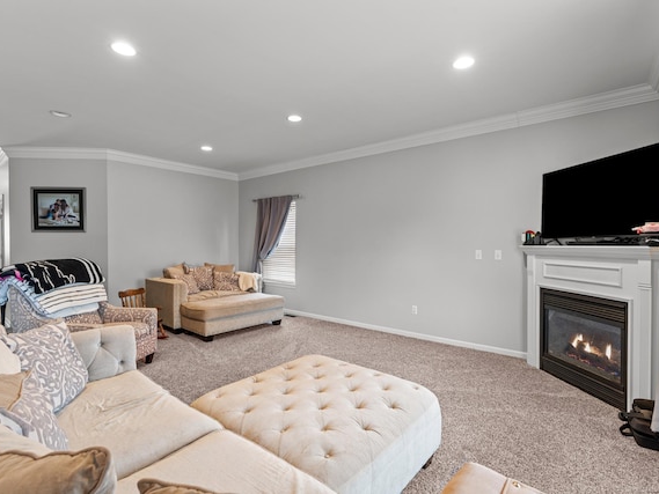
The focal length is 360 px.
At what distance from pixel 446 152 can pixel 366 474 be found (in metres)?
3.66

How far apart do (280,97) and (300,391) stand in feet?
8.36

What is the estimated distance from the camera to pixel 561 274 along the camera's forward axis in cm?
320

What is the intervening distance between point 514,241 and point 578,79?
1.53 metres

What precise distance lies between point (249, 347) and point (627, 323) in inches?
135

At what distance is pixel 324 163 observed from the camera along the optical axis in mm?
5356

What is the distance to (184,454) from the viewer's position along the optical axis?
1.28 meters

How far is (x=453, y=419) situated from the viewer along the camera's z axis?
96.8 inches

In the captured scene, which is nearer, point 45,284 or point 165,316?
point 45,284

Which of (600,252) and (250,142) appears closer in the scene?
(600,252)

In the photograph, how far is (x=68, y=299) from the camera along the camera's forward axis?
3322 mm

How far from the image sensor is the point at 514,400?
275 centimetres

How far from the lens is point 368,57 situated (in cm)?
255

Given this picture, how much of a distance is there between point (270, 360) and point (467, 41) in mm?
3219

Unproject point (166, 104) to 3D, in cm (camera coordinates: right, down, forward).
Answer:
(-157, -137, 336)

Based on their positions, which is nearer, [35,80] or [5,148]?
[35,80]

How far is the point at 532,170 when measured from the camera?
3.66 meters

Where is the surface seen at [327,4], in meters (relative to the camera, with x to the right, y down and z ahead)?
(-0.02, -1.35, 1.98)

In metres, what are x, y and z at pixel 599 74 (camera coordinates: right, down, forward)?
(2.13, -1.36, 2.88)

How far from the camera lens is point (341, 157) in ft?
16.9

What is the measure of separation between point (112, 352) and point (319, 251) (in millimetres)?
3589

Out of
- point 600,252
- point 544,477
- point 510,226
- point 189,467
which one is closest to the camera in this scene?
point 189,467

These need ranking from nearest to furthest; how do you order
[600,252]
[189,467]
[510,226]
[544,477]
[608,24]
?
[189,467] → [544,477] → [608,24] → [600,252] → [510,226]
